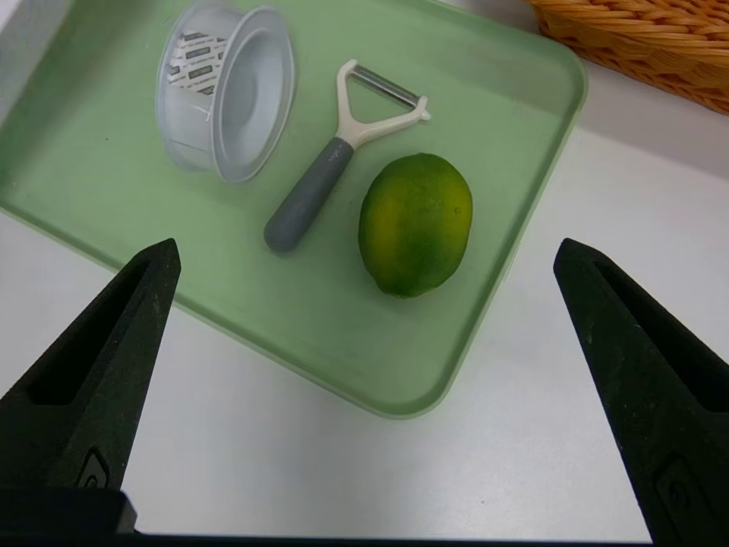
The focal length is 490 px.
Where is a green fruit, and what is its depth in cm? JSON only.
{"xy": [414, 213], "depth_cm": 26.3}
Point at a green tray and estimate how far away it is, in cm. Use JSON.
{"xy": [80, 175], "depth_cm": 37.1}
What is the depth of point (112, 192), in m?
0.365
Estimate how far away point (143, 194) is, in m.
0.361
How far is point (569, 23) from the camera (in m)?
0.301
